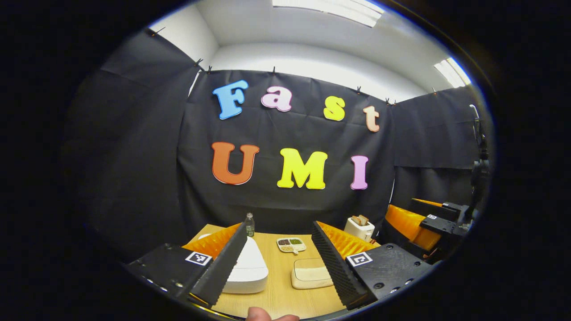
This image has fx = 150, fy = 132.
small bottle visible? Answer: yes
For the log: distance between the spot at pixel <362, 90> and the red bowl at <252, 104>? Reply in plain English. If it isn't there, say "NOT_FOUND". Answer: NOT_FOUND
